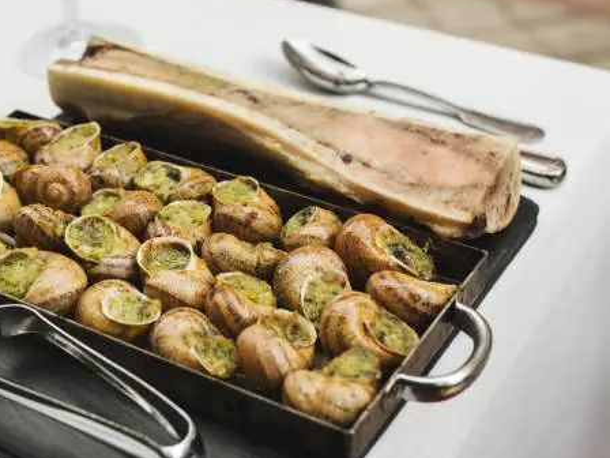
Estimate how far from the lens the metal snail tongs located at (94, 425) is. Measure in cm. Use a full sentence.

The metal snail tongs located at (94, 425) lies at roughly 61.7 cm from the camera.

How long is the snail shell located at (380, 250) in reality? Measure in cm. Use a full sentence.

Judging from the image, the snail shell located at (380, 250) is about 4.3 cm long.

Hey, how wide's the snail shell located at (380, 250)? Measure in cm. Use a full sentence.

The real-world width of the snail shell located at (380, 250) is close to 2.9 cm.

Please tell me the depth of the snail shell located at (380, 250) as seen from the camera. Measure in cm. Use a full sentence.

The depth of the snail shell located at (380, 250) is 69.7 cm.

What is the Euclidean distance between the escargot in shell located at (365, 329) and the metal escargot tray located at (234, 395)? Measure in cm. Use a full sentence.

The segment joining the escargot in shell located at (365, 329) and the metal escargot tray located at (234, 395) has a length of 6.0 cm.

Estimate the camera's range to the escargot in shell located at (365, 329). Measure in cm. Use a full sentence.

The camera is separated from the escargot in shell located at (365, 329) by 64.8 cm.

